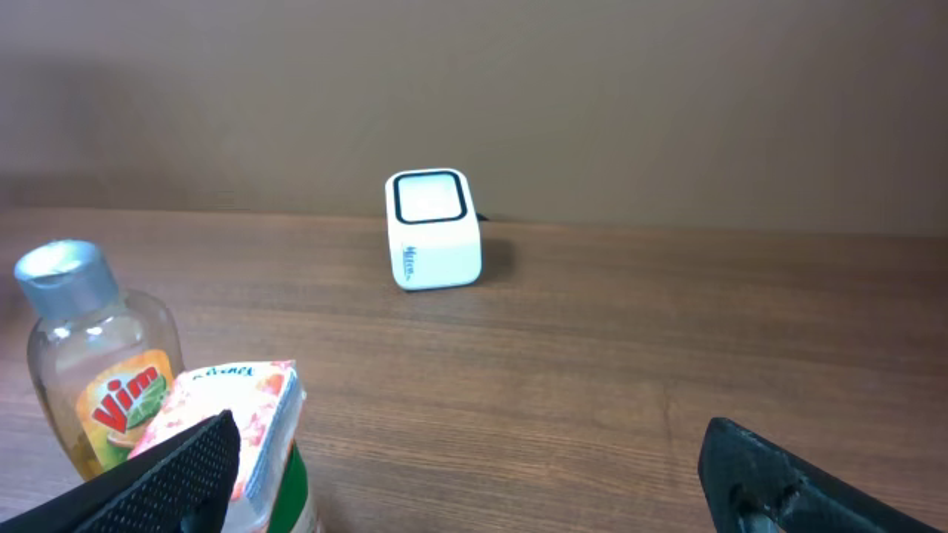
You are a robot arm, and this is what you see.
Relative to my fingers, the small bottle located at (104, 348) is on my left.
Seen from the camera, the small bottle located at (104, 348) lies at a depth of 22.0 centimeters.
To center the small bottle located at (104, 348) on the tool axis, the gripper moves 16.9 centimeters left and 5.5 centimeters down.
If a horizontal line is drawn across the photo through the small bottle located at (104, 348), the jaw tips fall below it.
